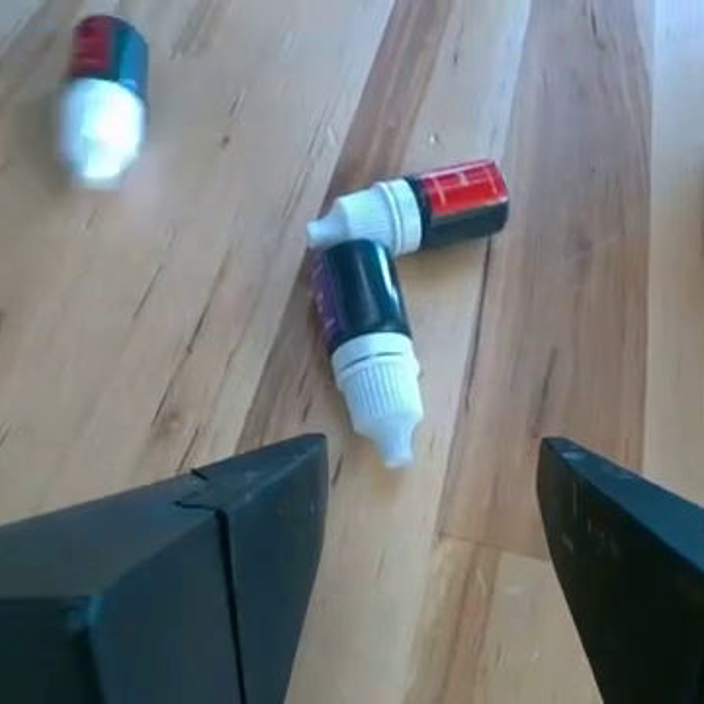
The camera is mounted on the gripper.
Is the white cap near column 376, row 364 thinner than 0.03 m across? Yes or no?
yes
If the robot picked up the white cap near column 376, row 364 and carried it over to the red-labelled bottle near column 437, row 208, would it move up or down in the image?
up
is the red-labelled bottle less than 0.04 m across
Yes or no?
yes
